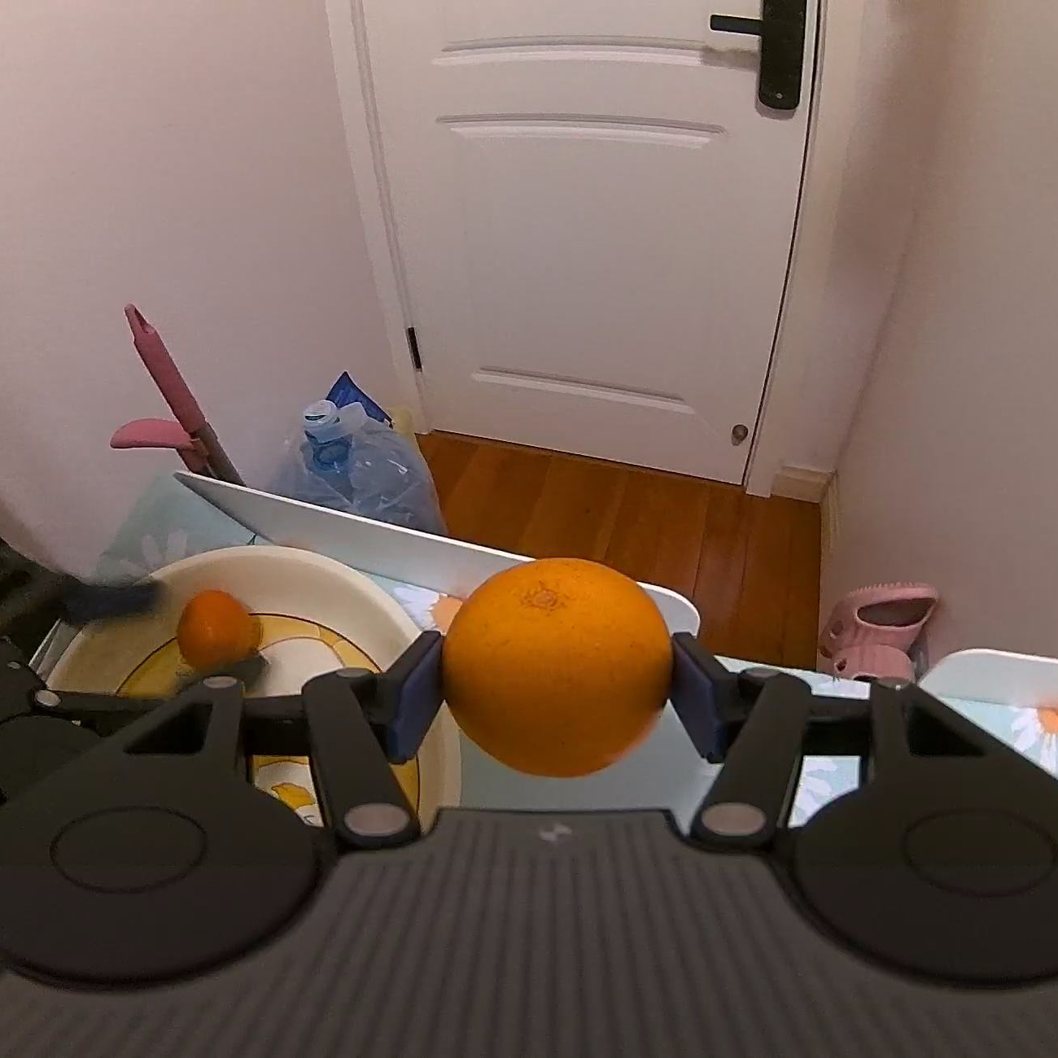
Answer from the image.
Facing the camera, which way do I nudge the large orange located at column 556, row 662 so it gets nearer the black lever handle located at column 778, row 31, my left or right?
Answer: Left.
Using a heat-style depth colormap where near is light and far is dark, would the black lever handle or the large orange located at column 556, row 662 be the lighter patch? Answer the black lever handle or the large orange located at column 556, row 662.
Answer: The large orange.
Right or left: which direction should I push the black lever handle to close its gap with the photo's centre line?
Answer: Left.
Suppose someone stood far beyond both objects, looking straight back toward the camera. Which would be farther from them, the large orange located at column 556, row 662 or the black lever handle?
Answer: The large orange.
